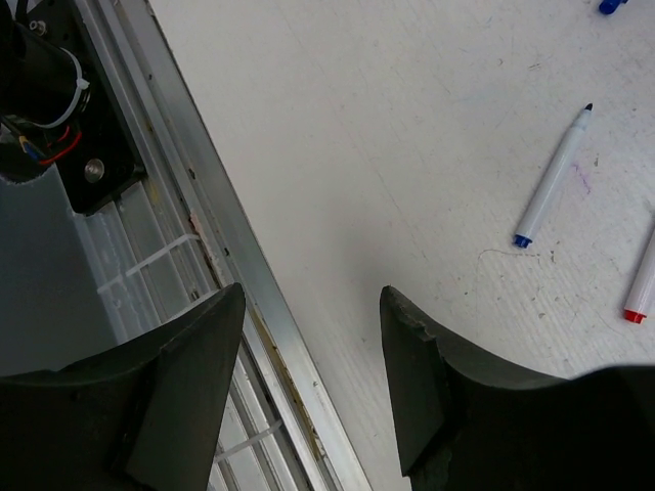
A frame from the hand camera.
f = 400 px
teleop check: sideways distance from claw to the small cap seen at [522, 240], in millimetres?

From here, 115 mm right.

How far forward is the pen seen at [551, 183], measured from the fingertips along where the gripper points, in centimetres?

9.1 cm more.

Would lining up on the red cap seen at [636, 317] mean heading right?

Yes.

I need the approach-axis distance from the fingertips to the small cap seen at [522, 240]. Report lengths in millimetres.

65 mm more.

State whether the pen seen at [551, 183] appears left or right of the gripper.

I'd say right.

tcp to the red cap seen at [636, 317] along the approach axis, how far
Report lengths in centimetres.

That'd be 2.4 cm.

